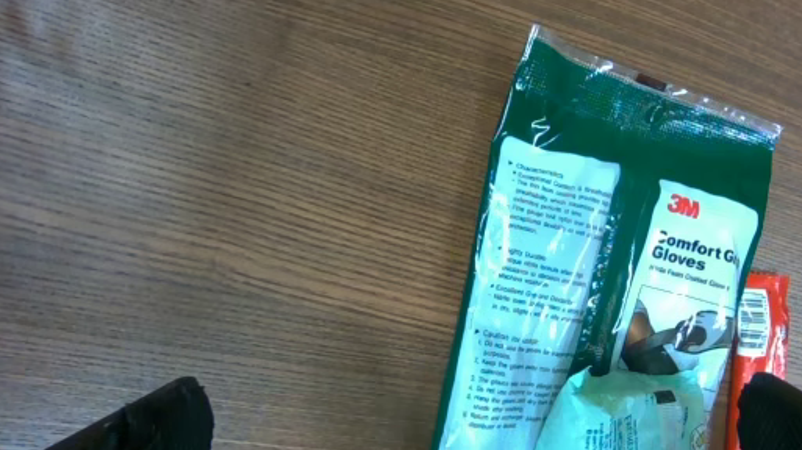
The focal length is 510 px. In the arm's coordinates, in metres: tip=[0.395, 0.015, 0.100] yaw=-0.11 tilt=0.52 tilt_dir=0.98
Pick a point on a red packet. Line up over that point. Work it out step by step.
Red packet: pixel (762, 347)
Where the gripper would land: (403, 311)
Gap right in the image ≈ 0.171 m
Gap up in the image ≈ -0.022 m
Image right, in the arm's axes = (cos(yaw), sin(yaw)) = (cos(-0.11), sin(-0.11)) = (0.994, -0.110)
Image up, in the arm's axes = (-sin(yaw), cos(yaw)) = (0.110, 0.994)
Move = gap right * image right + gap up * image up = 0.171 * (0.994, -0.110) + (-0.022) * (0.110, 0.994) = (0.168, -0.041) m
Goal = tip + move = (0.395, 0.015) + (0.168, -0.041) = (0.563, -0.026) m
Distance to move = sqrt(0.168^2 + (-0.041)^2) = 0.173 m
Lined up before moving (within 0.02 m)? 0.173 >= 0.02, so no
